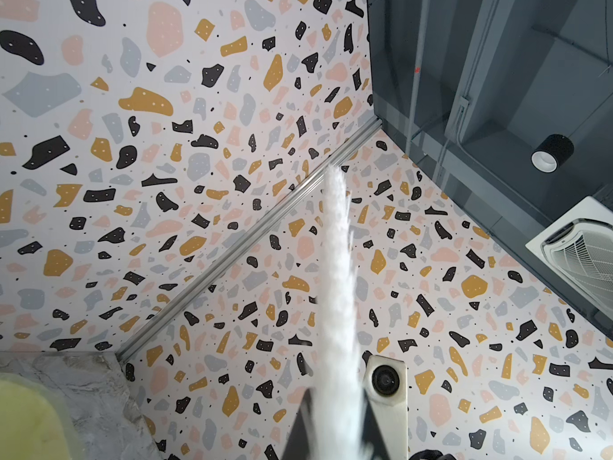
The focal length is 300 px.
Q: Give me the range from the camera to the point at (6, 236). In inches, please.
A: Approximately 18.9 in.
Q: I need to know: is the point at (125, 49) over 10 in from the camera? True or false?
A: True.
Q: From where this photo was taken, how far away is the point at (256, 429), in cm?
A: Approximately 72.9 cm.
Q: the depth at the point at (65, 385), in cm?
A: Approximately 63.0 cm.
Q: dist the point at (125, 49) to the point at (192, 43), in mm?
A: Approximately 89 mm.
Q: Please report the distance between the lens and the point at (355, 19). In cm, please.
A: Approximately 62.9 cm.
